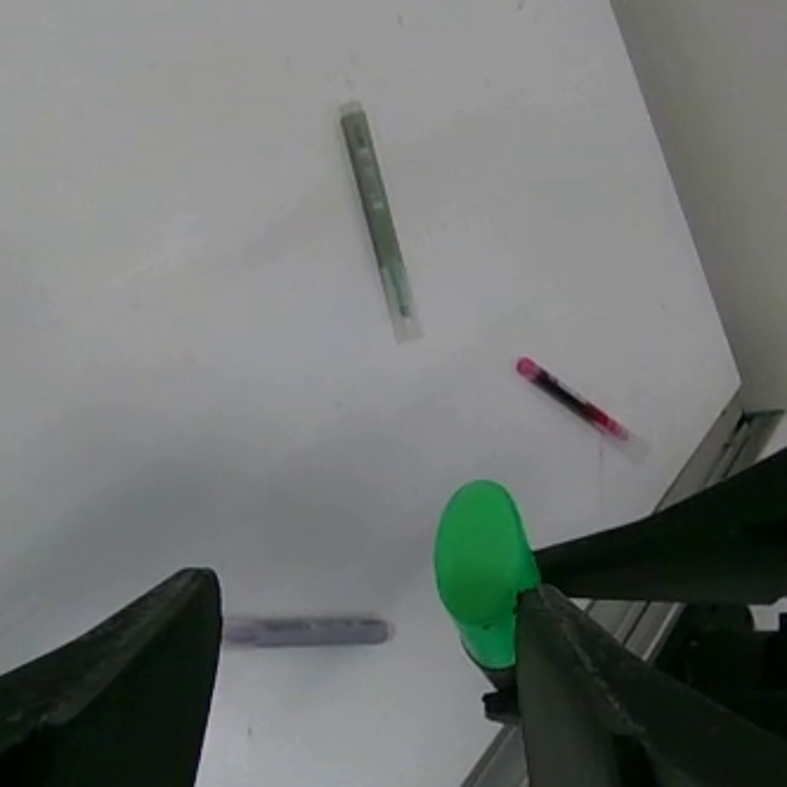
How far left/right must the TCP travel to sit in line with the green-capped marker at (485, 566)? Tell me briefly.
Best guess: 0.021 m to the right.
How far forward of the tool tip is the green-capped marker at (485, 566), along the tool axis? Tell me briefly.
Roughly 0.009 m.
